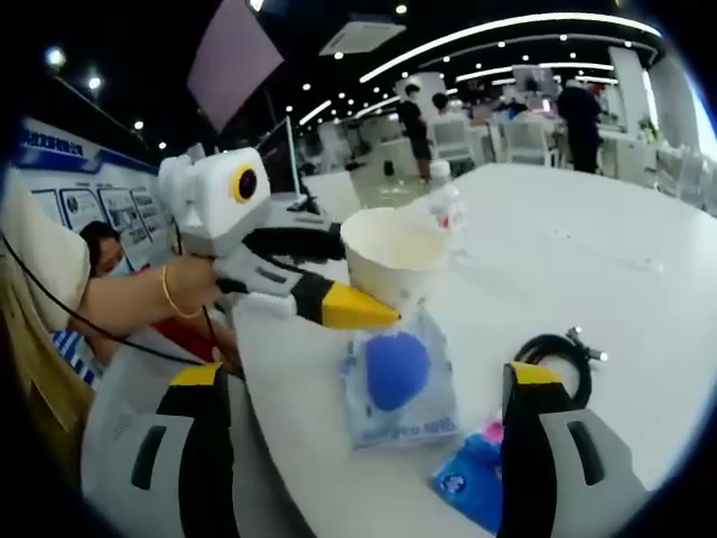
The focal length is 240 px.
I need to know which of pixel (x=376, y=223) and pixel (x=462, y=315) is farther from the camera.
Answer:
pixel (x=462, y=315)
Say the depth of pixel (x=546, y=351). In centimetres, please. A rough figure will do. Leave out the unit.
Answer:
19
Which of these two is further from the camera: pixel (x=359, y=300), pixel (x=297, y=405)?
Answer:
pixel (x=297, y=405)
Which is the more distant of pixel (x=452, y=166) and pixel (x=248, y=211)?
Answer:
pixel (x=452, y=166)
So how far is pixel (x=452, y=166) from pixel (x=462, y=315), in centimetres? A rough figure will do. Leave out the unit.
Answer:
282
